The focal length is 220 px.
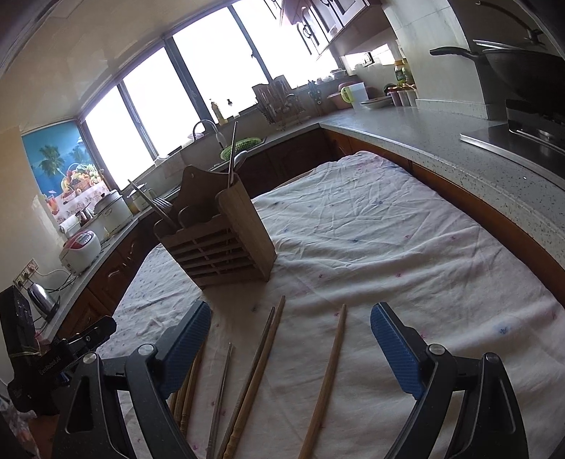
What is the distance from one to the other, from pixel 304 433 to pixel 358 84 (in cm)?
131.6

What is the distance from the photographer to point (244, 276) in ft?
0.98

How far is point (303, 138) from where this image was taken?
1.15 metres

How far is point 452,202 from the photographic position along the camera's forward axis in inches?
10.73

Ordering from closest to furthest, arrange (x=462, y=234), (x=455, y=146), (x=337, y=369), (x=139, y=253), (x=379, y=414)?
1. (x=379, y=414)
2. (x=337, y=369)
3. (x=462, y=234)
4. (x=455, y=146)
5. (x=139, y=253)

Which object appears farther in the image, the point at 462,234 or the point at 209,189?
the point at 209,189

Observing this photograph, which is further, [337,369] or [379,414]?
[337,369]

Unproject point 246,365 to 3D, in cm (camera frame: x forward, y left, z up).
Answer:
(19.0, 3.7, -13.4)

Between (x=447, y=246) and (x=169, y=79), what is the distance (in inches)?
85.67

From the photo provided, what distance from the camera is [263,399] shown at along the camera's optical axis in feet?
0.50

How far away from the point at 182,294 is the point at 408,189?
422 mm

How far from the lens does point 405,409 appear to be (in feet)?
0.32

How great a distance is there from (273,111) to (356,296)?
146.1 cm

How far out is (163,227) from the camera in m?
0.30

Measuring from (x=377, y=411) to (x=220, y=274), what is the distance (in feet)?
0.85

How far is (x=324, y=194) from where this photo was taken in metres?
0.43

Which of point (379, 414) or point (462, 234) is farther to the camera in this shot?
point (462, 234)

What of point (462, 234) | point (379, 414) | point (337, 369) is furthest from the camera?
point (462, 234)

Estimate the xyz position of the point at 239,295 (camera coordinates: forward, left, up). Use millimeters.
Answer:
(289, 58, -88)

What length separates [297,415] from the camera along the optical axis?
0.13 metres

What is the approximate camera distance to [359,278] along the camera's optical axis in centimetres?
22.4

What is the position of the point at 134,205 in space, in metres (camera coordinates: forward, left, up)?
(1.577, 1.240, 0.215)

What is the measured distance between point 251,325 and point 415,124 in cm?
57.2
